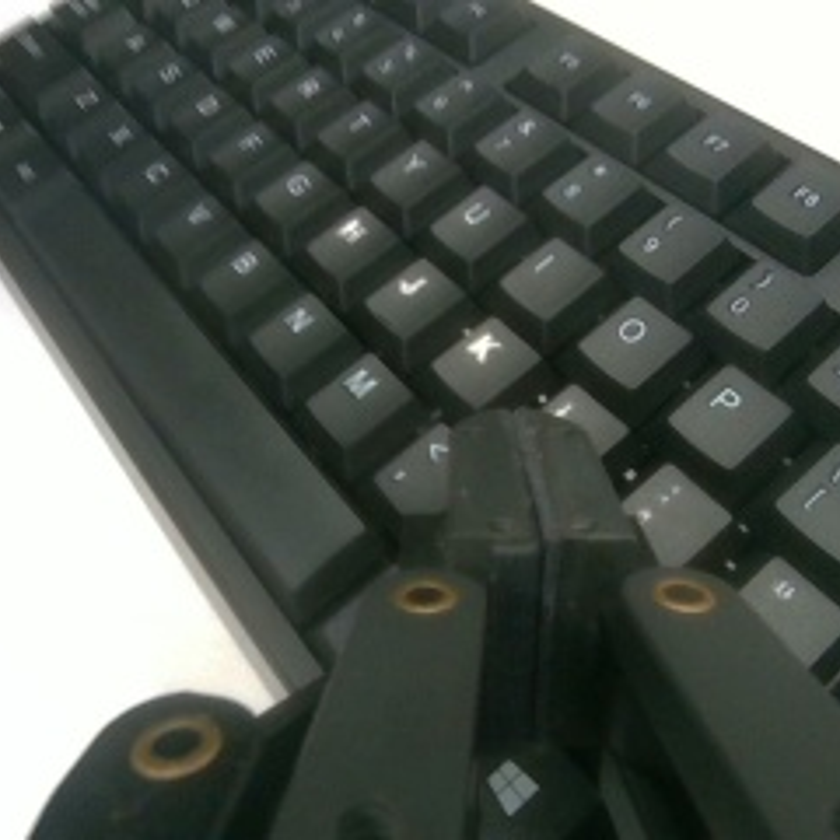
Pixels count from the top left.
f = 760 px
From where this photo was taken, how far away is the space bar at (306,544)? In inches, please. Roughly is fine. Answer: Approximately 4 in
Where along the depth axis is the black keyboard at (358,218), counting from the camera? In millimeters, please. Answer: Approximately 140 mm
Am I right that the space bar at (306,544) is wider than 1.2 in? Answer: No
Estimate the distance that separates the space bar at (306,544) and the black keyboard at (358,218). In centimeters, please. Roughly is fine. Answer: Approximately 6 cm
